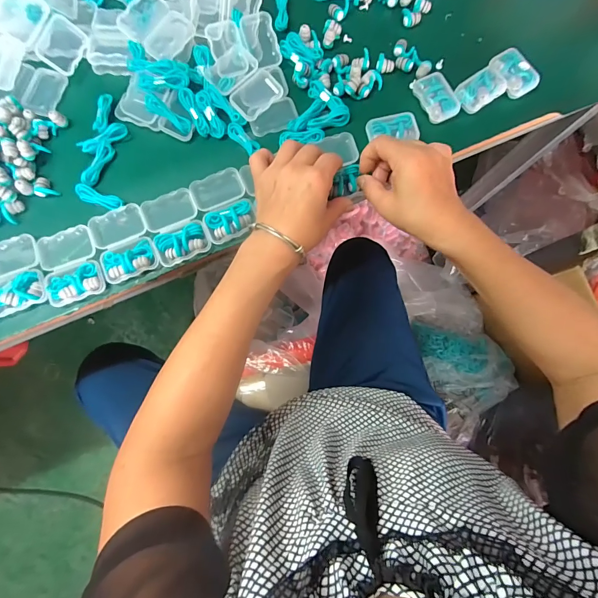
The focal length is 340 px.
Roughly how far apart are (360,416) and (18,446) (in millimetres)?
1151

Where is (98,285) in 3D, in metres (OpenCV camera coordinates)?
(-0.201, -0.014, 0.341)

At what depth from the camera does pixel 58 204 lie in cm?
38.0

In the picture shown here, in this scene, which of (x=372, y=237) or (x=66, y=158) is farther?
(x=372, y=237)

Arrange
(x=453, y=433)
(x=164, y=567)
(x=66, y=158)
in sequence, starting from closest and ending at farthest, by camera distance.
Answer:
1. (x=164, y=567)
2. (x=66, y=158)
3. (x=453, y=433)

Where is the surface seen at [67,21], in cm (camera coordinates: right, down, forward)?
(-25.8, -30.9, 37.3)

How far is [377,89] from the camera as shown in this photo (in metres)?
0.394

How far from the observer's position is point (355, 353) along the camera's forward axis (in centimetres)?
51.7

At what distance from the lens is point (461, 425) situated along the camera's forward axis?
0.882m

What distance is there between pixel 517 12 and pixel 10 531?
1647 mm

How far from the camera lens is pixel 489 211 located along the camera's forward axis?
0.972 meters

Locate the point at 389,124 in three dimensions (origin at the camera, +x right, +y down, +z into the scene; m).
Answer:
(0.102, -0.196, 0.376)

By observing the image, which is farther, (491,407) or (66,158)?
(491,407)

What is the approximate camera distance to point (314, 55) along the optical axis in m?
0.384

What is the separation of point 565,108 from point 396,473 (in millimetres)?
462

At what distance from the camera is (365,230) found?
1002mm

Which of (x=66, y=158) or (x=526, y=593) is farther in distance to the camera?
(x=66, y=158)

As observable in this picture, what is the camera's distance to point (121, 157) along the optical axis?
383 millimetres

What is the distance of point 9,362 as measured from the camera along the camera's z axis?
1.043 metres

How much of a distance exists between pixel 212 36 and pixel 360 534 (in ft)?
1.667

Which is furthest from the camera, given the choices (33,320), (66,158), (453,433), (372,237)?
(372,237)

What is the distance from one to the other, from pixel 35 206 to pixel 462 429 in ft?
3.207

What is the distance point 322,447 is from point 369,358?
0.189 metres
